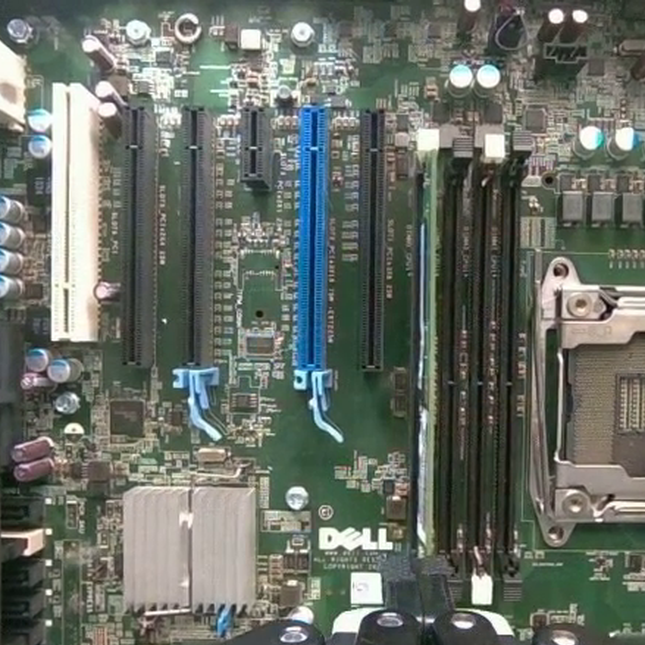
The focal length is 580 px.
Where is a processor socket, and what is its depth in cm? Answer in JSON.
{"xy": [638, 390], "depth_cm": 20.7}
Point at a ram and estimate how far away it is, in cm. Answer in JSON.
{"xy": [423, 368], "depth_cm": 19.7}
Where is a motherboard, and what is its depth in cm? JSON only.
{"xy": [284, 442], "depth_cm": 20.9}
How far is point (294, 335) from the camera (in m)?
0.208
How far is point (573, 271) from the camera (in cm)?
20.8
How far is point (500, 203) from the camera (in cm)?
20.5
